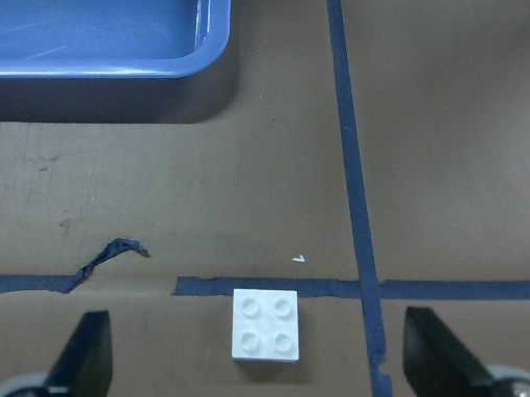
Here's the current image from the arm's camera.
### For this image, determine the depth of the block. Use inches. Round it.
9 inches

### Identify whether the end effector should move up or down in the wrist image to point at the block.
down

